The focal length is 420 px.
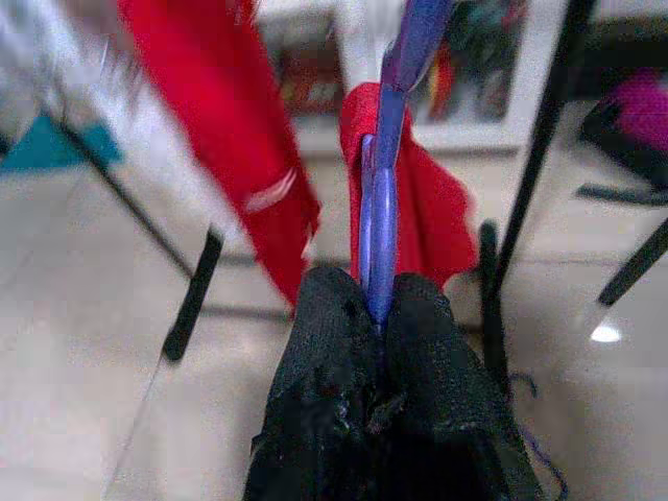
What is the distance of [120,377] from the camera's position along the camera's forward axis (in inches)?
35.76

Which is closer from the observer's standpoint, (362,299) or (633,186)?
(362,299)

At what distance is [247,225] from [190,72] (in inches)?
5.99

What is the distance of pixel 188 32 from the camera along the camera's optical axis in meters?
0.309

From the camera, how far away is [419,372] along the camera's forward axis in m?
0.064

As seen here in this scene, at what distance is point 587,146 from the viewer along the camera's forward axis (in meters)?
1.048

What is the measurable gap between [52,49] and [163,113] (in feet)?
0.362

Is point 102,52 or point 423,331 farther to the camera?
point 102,52

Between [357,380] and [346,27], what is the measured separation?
0.924m

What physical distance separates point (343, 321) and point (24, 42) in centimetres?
45.8

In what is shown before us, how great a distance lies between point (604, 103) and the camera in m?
1.026

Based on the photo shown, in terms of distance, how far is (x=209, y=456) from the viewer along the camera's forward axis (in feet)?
2.609

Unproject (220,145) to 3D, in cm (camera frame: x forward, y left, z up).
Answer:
(35.5, 9.5, 8.4)

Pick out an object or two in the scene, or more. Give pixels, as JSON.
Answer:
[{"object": "purple hanger", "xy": [388, 198]}]

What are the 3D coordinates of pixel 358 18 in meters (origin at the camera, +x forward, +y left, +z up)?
(0.834, -0.048, 0.449)

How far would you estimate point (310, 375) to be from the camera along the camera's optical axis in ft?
0.202

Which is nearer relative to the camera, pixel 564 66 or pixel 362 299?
pixel 362 299

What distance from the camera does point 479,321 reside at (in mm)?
871
